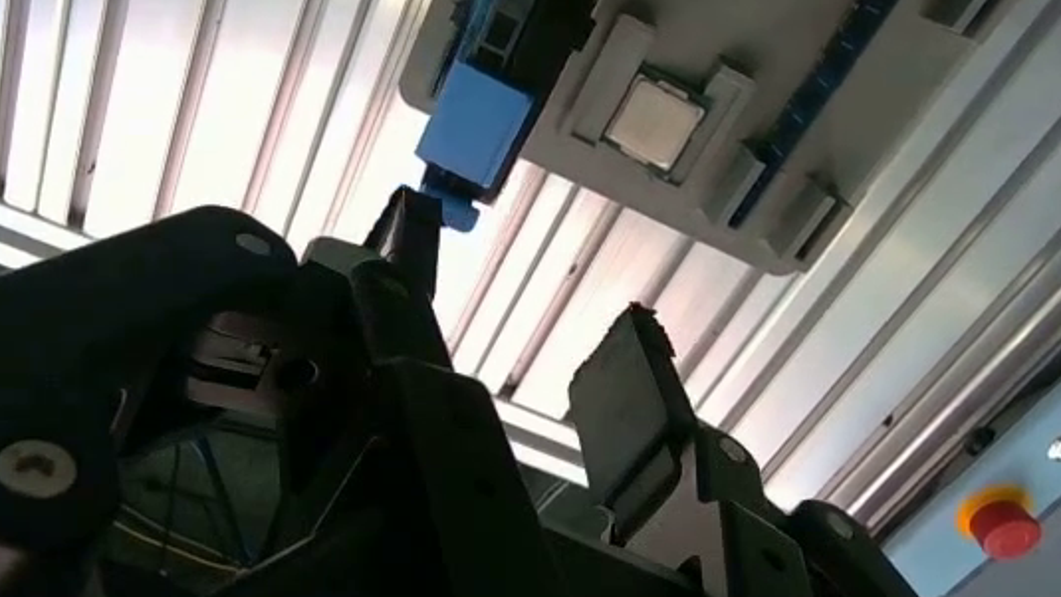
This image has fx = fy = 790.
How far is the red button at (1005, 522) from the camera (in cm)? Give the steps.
Real size ~ 2.9 cm
Edges: (1005, 502), (1005, 558)
Size in pixels = 558 - 502 = 56 px
Distance from the camera = focal length * real size / size in pixels = 790 * 2.9 / 56 = 40.9 cm
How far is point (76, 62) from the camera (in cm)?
35.4
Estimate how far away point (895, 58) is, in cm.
32.6
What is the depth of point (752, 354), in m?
0.41
